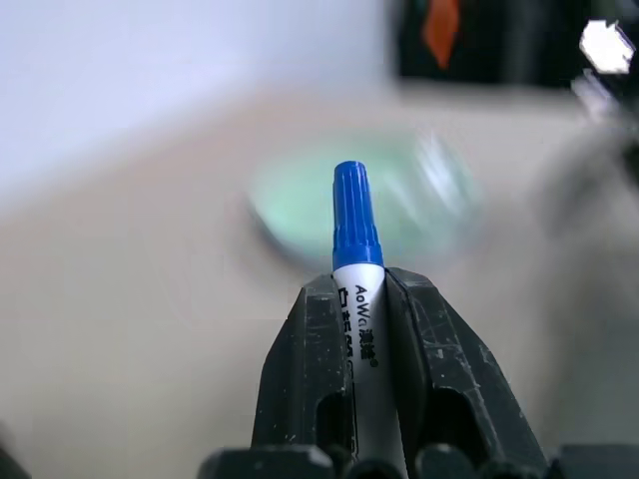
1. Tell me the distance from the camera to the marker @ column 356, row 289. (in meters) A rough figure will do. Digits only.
0.09
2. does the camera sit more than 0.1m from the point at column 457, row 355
no
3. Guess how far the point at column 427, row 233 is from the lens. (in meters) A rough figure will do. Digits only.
0.33
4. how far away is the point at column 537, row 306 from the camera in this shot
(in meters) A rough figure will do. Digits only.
0.27
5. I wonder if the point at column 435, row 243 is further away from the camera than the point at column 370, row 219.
yes
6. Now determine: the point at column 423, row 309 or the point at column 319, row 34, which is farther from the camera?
point at column 319, row 34
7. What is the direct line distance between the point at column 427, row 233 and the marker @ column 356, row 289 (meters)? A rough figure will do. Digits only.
0.25
